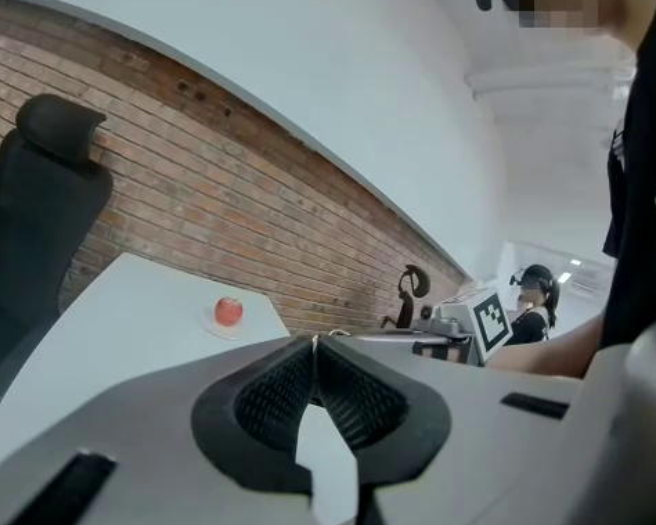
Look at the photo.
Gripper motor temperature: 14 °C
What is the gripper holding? The gripper isn't holding anything.
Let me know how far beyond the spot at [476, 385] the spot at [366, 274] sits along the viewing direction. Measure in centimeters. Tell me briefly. 127 cm.
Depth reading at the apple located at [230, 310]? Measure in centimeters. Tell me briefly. Roughly 54 cm from the viewpoint.
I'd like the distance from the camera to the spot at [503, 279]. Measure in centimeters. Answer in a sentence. The depth is 252 cm.
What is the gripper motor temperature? The gripper motor temperature is 14 °C.
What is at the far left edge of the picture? It is a black office chair with a headrest.
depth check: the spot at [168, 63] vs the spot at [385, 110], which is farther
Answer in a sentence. The spot at [385, 110] is further.
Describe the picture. A gripper is seen up close in front of white tables, with a red fruit on a small clear dish, a black chair, a brick wall and people on the right.
